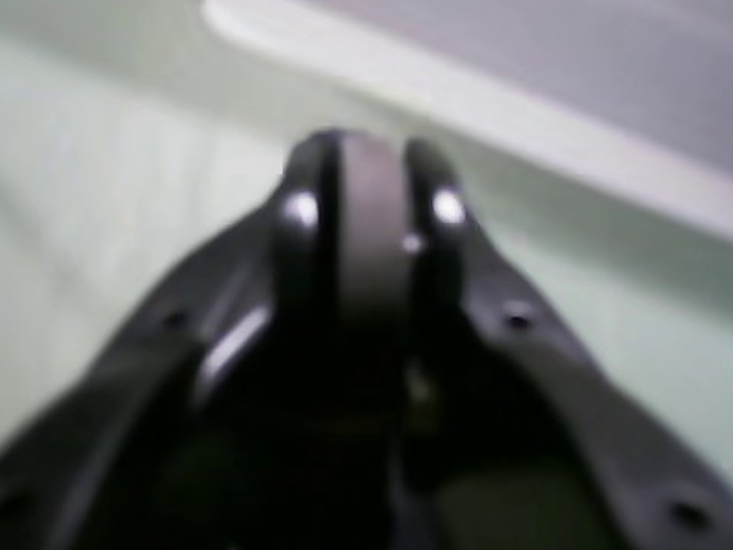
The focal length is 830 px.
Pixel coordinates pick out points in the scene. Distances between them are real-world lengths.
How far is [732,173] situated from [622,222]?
11.9 centimetres

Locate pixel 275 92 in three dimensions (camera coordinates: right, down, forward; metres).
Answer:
(-0.057, -0.114, 0.510)

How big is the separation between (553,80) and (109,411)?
1.765 ft

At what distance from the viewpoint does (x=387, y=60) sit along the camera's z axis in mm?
554

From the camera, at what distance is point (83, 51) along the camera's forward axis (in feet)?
1.58

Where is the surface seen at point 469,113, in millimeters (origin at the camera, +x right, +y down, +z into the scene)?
(68, -108, 554)

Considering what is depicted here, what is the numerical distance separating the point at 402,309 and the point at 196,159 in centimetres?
38.0

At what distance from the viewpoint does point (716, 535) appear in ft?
0.20

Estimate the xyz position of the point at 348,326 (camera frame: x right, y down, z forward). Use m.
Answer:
(-0.002, 0.006, 0.104)

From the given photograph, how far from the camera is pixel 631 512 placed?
0.208 ft

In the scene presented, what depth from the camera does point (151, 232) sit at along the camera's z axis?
42.9 cm

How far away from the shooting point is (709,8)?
20.18 inches

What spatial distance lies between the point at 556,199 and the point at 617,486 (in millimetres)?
484

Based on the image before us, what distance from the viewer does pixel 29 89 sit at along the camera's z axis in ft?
1.49

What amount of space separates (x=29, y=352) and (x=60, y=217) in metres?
0.08

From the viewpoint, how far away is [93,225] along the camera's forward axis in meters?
0.42

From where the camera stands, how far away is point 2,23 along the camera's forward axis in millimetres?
474
